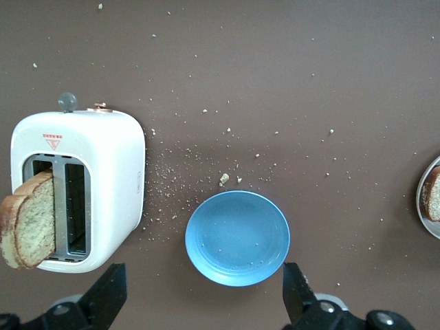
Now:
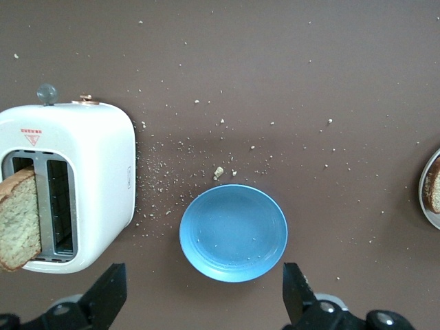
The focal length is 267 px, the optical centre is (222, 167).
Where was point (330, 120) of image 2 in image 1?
[331, 131]
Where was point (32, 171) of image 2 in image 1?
[51, 174]
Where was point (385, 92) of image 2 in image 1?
[383, 105]
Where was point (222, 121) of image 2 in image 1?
[228, 130]
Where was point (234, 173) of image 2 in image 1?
[239, 180]
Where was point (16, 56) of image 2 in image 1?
[34, 65]
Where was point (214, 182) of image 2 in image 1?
[219, 188]
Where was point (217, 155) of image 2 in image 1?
[223, 162]
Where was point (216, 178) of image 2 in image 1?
[221, 184]
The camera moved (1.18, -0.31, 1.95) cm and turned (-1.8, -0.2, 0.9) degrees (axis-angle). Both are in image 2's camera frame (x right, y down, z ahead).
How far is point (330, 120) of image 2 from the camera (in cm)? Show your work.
Match in image 1: (331, 131)
Lens distortion: small
Without the rotation = (331, 131) rotated by (1.8, 0.2, -0.9) degrees = (332, 121)
Disparity in x = 332 - 330 = 2 px, too small to triangulate
Depth ≈ 45.6 cm
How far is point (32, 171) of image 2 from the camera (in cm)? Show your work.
Match in image 1: (51, 174)
Lens distortion: small
Without the rotation = (51, 174) rotated by (1.8, 0.2, -0.9) degrees = (52, 168)
Disparity in x = 52 - 32 = 20 px
Pixels from centre = 52 - 222 = -170 px
Depth = (focal length · move right - pixels from centre · move ahead) / disparity = (267 · 1.18 - (-170) · 1.95) / 20 = (315.06 - (-331.5)) / 20 = 646.56 / 20 = 32.3 cm
